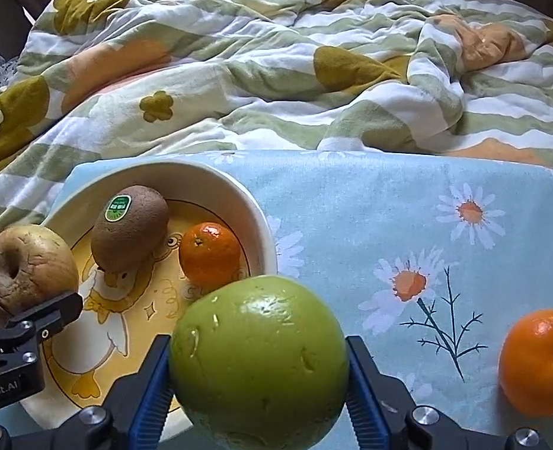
> How far away does the green apple at (258, 367) sit from the point where this was shot in centimeters?
8.3 cm
> What is the true 3D distance from the surface at (419, 158) to the surface at (4, 282) in centimeters?
30.1 cm
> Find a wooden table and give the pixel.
not in the image
> How far is the brown apple at (27, 275) from the surface at (95, 115) in centimeters?
54.9 cm
> Please report the distance between the lens and the flowered quilt at (285, 73). Give it in centimeters.
61.6 cm
